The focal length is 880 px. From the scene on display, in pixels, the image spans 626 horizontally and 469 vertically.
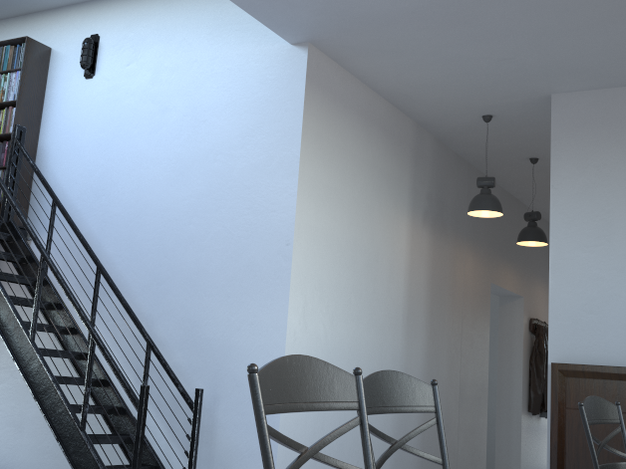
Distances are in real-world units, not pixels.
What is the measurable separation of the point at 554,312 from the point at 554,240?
21.3 inches

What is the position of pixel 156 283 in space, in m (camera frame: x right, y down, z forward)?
(-1.16, 0.36, 6.52)

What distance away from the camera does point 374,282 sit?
281 inches

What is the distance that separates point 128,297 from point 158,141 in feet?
3.99

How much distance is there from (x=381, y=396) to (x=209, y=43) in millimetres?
5042

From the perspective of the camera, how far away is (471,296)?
9.17 metres

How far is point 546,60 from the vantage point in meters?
6.33

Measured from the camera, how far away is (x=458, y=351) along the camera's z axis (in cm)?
878

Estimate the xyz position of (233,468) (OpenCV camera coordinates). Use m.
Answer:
(-0.53, 1.55, 5.92)

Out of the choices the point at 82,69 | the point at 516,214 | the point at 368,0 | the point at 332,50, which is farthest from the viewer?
the point at 516,214

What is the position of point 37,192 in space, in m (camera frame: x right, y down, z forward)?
(-2.32, -0.35, 7.32)

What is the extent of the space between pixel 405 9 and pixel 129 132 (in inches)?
99.2

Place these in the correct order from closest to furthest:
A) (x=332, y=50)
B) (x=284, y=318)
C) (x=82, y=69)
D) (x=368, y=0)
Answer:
(x=368, y=0) < (x=284, y=318) < (x=332, y=50) < (x=82, y=69)

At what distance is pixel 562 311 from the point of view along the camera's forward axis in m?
6.69

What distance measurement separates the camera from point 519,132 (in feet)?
26.6

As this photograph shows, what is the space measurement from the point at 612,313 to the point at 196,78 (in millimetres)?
3520

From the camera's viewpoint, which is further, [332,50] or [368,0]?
[332,50]

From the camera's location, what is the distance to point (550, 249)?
268 inches

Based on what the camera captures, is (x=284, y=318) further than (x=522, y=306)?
No

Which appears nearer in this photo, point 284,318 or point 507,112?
point 284,318

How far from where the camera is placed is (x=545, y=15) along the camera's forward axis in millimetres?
5597

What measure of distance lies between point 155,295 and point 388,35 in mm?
2524

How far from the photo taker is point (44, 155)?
7364 millimetres
